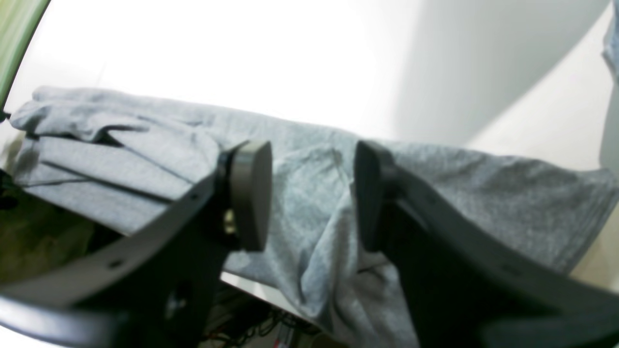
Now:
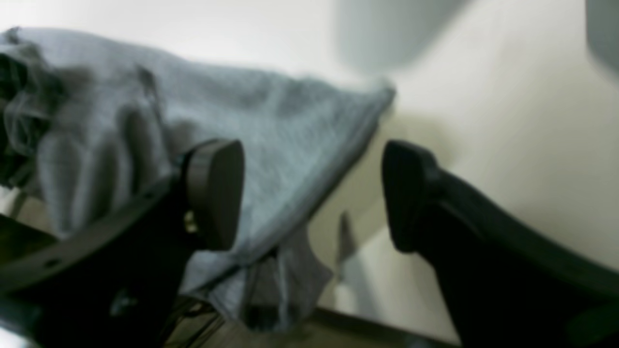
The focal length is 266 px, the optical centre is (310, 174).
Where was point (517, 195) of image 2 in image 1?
hidden
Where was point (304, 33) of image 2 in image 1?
[369, 115]
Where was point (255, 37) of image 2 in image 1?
[330, 111]
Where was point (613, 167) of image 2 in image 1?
[606, 260]
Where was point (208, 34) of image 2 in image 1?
[293, 102]
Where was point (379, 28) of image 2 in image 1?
[429, 122]
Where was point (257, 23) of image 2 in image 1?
[333, 102]
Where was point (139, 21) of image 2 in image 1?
[240, 82]
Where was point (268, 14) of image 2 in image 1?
[343, 97]
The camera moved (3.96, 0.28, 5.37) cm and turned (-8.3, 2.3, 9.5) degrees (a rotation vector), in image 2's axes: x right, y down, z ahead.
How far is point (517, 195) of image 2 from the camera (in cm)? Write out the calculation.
In image 1: hidden, so can't triangulate
Depth ≈ 16.9 cm
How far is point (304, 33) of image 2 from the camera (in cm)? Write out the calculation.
In image 1: (369, 115)
Lens distortion: small
With the camera's turn undone = (369, 115) rotated by (8.3, -2.3, -9.5) degrees = (346, 65)
Parallax in x = 346 − 304 = 42 px
Pixels from centre = 346 − 310 = 36 px
Depth = (focal length × move right − pixels from centre × move ahead) ÷ parallax = (266 × 3.96 − 36 × 5.37) ÷ 42 = (1053.36 − 193.32) ÷ 42 = 860.04 ÷ 42 = 20.5 cm
